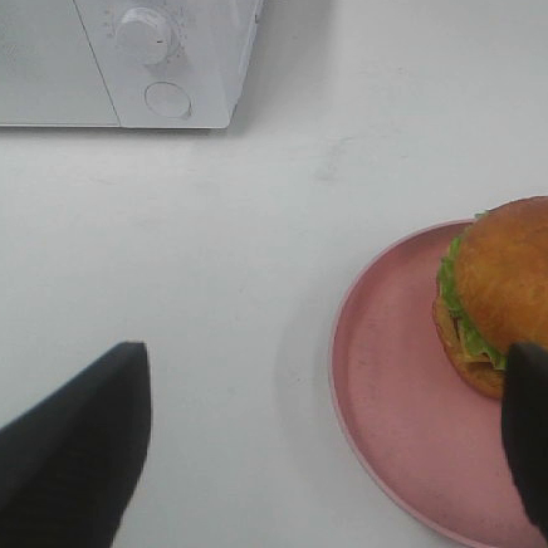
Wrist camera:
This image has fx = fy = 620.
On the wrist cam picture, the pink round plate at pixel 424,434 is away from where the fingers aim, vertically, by 6 inches down.
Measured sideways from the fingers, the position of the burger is 4 inches right.
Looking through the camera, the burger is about 12 inches away.
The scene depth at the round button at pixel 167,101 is 20 inches.
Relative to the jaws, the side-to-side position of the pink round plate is 2 inches right.
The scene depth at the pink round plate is 14 inches.
